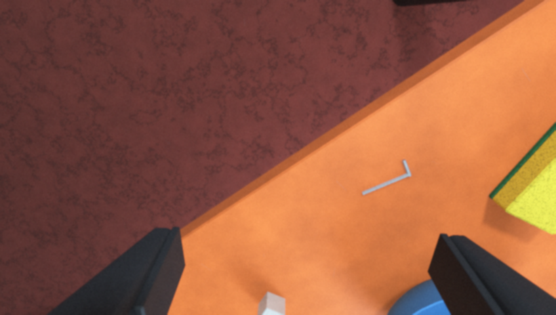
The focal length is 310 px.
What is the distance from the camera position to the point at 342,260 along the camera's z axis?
1.228 feet

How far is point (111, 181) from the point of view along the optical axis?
129.2 cm

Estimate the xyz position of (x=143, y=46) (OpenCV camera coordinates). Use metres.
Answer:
(-0.466, -0.384, 1.066)

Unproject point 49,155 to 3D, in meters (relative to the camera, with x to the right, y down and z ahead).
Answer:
(-0.928, -0.007, 1.246)

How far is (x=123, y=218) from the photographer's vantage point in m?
1.370

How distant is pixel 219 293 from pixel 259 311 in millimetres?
57

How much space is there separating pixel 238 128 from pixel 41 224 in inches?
40.46

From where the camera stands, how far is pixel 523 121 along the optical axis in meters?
0.298

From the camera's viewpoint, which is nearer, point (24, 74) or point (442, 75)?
point (442, 75)

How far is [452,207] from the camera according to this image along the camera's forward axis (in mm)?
340

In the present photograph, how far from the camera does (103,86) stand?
3.693 ft

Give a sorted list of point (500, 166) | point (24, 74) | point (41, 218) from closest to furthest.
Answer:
point (500, 166)
point (24, 74)
point (41, 218)

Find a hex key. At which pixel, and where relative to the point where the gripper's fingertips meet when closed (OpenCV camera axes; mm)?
(391, 180), offset (111, -4, 228)

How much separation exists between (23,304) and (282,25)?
1.905 meters

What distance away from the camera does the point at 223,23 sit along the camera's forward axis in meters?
1.032

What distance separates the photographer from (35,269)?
4.934 feet

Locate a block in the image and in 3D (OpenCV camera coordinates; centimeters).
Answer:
(271,305), at (-0.8, 18.4, 38.1)

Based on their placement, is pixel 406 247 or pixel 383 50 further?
pixel 383 50

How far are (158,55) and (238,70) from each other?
28.3 cm
